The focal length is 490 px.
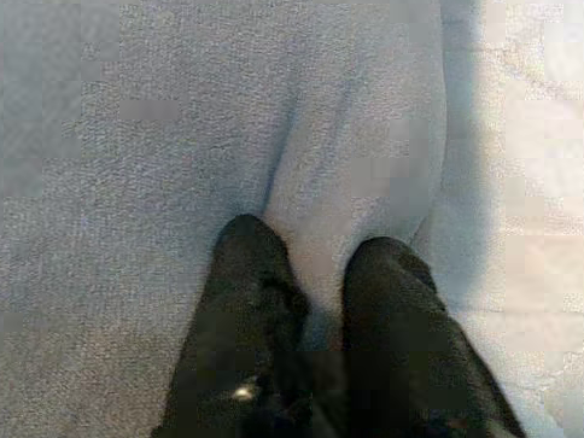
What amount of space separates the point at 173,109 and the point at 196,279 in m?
0.03

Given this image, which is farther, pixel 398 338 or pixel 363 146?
pixel 363 146

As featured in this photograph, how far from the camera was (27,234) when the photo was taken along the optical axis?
80 millimetres

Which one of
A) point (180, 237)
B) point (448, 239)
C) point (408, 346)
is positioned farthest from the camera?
point (448, 239)

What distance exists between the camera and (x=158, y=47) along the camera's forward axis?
0.09 meters

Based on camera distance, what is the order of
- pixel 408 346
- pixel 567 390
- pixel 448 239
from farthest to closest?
1. pixel 448 239
2. pixel 567 390
3. pixel 408 346

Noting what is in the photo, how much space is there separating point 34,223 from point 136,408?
0.03m

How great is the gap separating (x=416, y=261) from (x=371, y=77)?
37 millimetres

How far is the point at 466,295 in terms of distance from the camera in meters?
0.16

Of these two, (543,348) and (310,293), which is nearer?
(310,293)

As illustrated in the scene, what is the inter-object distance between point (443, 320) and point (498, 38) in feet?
0.57

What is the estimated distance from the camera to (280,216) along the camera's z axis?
0.09 m

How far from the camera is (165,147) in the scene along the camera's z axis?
0.09 m

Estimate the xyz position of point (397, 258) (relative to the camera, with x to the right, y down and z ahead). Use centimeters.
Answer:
(1.7, 0.7, 8.1)

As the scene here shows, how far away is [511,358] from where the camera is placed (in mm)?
146

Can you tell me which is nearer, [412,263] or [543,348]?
[412,263]

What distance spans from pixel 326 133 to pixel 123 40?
41 millimetres

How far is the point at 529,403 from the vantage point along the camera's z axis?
0.14 meters

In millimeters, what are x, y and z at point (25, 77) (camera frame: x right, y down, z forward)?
(-46, -25, 84)

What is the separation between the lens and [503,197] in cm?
17.2

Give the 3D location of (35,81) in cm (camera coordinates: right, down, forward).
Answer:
(-4.5, -2.4, 8.5)

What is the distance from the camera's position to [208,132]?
0.303 ft
